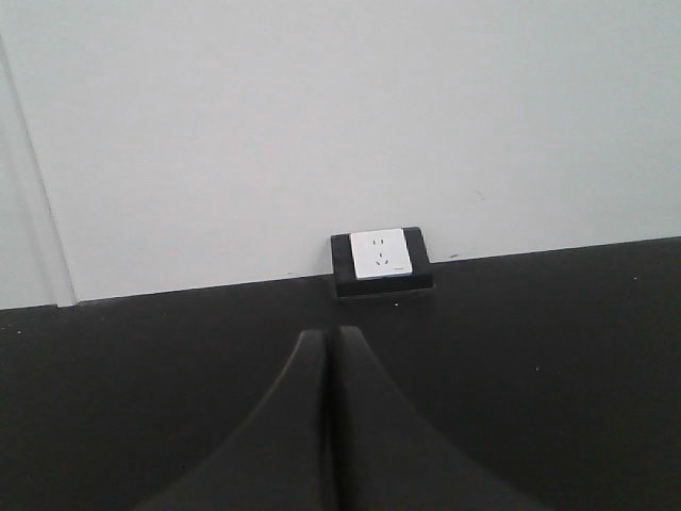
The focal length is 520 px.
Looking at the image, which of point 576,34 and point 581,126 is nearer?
point 576,34

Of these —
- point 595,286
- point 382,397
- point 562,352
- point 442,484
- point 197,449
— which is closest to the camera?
point 442,484

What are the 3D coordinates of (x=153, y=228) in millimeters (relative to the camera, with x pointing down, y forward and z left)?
(-8, 807, 273)

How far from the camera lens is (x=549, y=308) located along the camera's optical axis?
0.70 meters

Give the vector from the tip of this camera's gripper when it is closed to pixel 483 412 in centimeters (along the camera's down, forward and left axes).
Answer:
(14.7, 40.0, -15.0)

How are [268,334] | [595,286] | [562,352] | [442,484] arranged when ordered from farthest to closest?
[595,286] > [268,334] > [562,352] > [442,484]

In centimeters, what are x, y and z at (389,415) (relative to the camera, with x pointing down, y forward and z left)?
(2.8, 8.0, -0.9)

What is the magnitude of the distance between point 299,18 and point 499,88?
0.999 feet

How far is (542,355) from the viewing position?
601 millimetres

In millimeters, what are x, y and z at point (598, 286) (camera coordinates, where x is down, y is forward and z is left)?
(75, 740, -374)

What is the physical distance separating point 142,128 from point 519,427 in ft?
2.01

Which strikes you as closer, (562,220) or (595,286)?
(595,286)

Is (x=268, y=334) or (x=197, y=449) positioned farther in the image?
(x=268, y=334)

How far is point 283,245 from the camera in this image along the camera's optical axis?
83.8 centimetres

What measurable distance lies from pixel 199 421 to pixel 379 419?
1.687 feet

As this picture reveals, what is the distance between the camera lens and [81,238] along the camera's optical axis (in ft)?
2.62

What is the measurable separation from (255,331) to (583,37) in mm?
616

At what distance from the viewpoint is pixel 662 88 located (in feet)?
2.58

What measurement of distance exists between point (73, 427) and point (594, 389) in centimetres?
53.9

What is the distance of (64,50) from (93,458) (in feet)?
1.69

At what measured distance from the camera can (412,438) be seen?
0.07 metres

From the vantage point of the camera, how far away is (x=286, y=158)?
78.5 centimetres

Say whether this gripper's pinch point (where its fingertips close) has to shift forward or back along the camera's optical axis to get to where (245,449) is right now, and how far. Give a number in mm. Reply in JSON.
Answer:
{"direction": "back", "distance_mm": 50}

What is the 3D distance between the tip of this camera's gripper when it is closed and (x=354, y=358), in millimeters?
22

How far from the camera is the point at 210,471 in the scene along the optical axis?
6.6cm

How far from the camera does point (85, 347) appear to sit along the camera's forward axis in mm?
700

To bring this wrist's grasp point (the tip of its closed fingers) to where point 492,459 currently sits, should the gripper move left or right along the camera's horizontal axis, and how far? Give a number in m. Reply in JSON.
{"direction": "right", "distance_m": 0.141}
